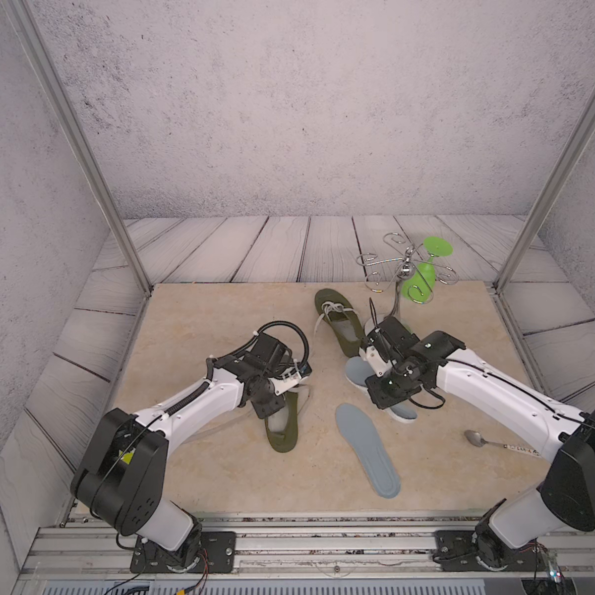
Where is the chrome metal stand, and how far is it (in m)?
(400, 262), 0.882 m
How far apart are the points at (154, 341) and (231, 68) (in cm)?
73.7
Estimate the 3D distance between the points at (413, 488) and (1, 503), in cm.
80.3
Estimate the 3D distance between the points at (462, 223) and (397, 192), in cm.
23.6
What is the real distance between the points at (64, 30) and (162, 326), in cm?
72.9
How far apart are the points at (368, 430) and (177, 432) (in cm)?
55.8
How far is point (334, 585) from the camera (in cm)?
71.3
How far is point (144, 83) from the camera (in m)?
0.819
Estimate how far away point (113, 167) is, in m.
0.957
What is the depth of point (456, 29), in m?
0.748
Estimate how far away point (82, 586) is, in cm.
71.5
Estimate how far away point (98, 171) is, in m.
0.953
